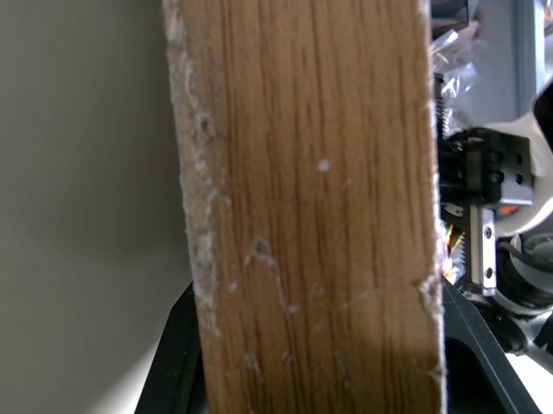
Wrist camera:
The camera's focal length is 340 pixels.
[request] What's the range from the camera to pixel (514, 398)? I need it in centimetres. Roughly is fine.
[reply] 6 centimetres
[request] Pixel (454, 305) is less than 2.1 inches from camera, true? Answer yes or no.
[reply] No
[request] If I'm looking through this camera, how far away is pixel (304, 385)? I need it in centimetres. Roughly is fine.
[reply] 6 centimetres
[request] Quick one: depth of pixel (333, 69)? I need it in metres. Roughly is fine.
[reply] 0.05 metres
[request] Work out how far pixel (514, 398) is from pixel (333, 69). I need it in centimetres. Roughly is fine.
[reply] 6 centimetres
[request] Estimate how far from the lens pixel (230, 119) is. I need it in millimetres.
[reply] 55 millimetres
